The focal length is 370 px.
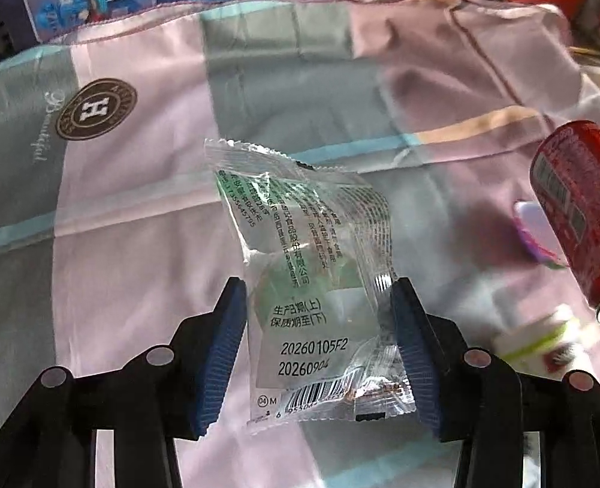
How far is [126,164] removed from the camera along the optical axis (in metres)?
0.253

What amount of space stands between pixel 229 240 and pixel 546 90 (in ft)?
1.182

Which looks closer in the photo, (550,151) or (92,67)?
(550,151)

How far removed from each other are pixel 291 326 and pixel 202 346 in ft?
0.095

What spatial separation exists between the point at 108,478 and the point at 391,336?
0.175m

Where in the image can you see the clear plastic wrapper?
[312,287]

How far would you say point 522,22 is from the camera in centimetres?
33.2

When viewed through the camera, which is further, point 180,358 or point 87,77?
point 87,77

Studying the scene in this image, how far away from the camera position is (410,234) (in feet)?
0.791

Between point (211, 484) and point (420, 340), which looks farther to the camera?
point (211, 484)

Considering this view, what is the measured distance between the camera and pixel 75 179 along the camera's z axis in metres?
0.245

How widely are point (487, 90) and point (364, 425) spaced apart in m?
0.324

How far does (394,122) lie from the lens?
0.957 feet

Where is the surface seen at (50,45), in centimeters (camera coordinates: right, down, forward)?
(-24.4, -17.7, 25.4)

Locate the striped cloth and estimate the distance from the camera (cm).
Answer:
(117, 263), 21.6 cm

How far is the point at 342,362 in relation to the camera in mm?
102

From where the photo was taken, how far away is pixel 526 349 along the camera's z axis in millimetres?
164

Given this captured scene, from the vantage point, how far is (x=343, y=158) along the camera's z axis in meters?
0.268

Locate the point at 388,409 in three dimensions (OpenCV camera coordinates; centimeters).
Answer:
(3.2, 6.2, 12.6)
